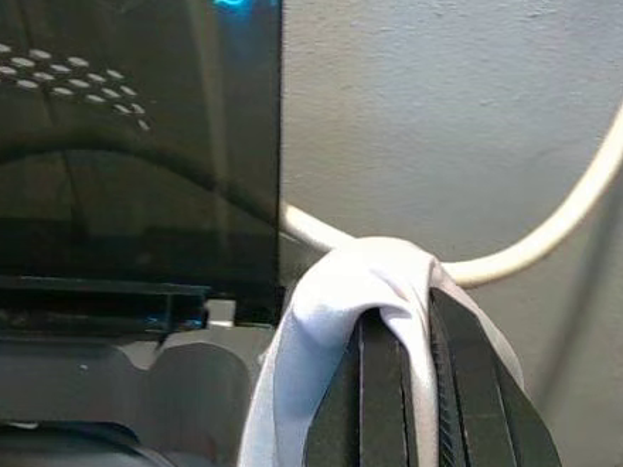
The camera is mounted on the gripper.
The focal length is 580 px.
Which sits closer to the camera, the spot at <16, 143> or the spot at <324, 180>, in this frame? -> the spot at <16, 143>
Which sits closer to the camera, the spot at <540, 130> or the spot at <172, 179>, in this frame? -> the spot at <172, 179>
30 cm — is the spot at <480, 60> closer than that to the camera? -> no
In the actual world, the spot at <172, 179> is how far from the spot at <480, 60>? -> 27.1 cm
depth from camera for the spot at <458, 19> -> 44.8 cm
